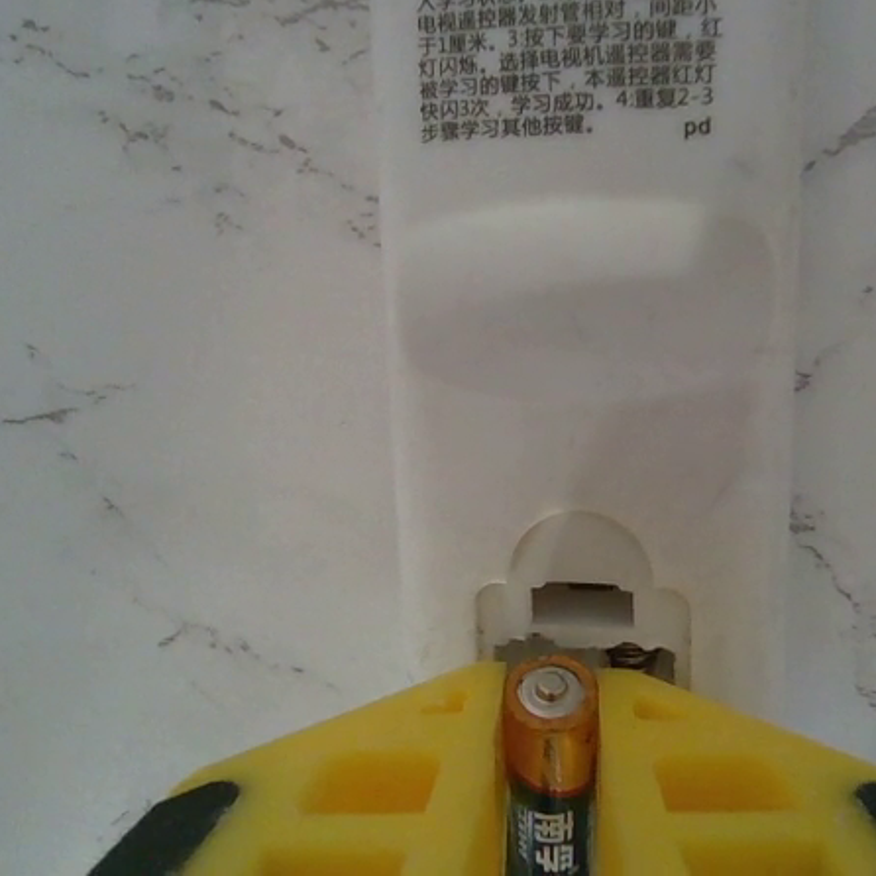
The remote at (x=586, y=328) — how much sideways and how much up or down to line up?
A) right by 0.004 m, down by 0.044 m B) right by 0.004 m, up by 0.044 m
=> B
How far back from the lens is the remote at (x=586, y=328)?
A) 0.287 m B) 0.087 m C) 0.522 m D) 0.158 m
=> B
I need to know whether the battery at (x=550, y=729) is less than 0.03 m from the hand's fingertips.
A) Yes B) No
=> A
